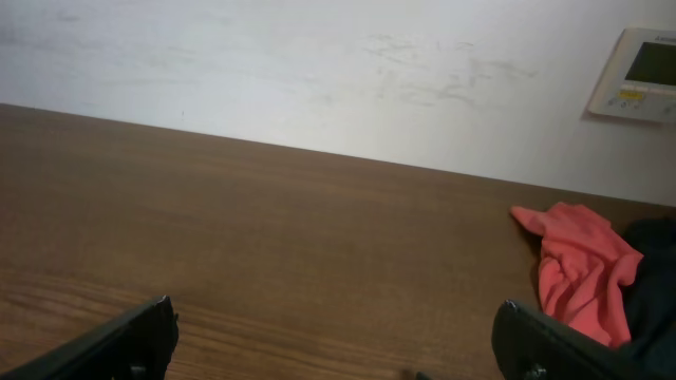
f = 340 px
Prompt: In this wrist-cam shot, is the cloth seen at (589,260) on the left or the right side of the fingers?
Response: Right.

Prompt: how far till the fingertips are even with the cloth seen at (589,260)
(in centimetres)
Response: 25.2 centimetres.

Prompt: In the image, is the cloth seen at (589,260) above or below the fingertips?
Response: Above.

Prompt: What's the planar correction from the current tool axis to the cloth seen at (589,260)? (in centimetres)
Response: 29.2 centimetres right; 16.6 centimetres down.

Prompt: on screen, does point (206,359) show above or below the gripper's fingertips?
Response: Below.

